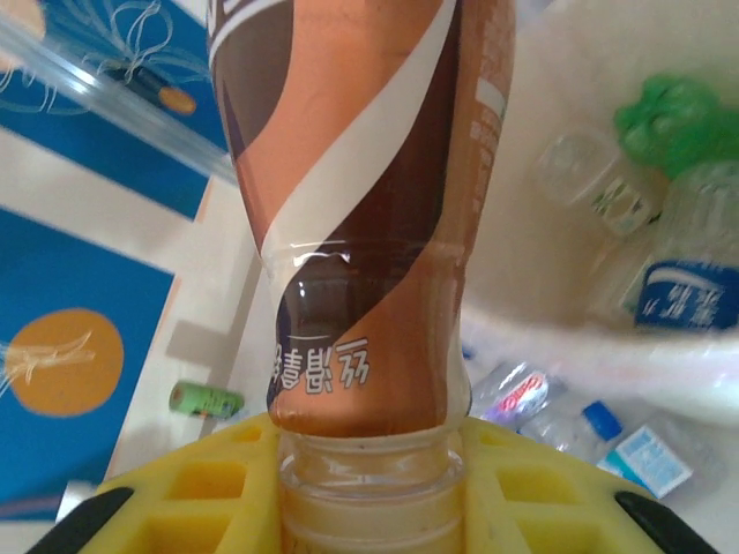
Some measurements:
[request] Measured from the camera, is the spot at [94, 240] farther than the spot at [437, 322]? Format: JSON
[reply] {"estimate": true}
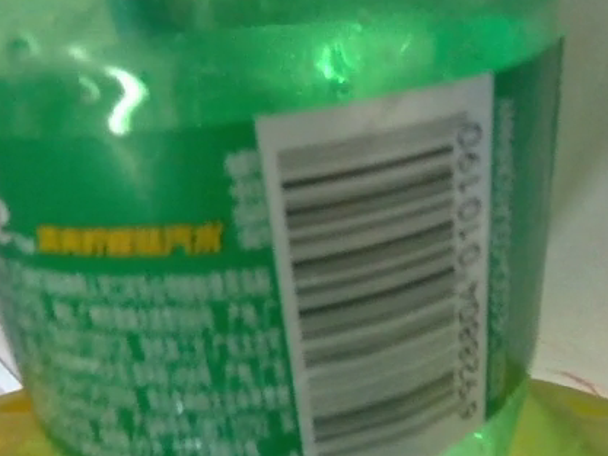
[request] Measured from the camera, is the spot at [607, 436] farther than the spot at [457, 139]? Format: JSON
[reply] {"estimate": true}
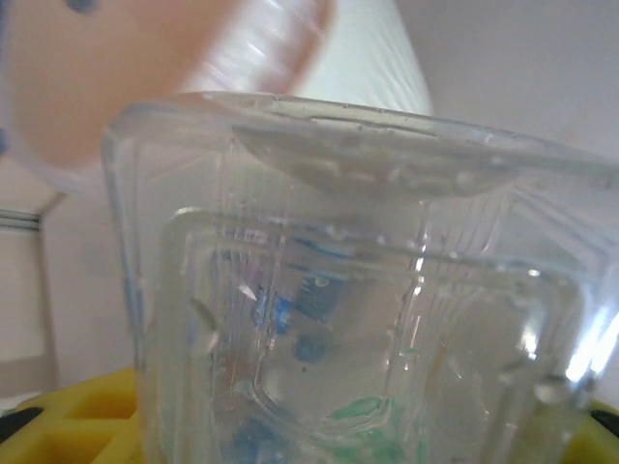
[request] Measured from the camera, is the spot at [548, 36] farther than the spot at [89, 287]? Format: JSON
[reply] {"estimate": false}
